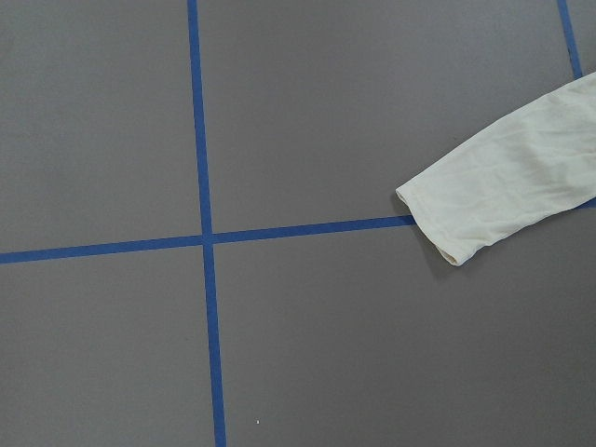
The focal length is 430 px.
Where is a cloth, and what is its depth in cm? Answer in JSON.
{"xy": [526, 169], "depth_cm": 43.3}
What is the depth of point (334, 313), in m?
0.410
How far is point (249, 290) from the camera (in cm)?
41.1
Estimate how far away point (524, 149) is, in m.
0.436
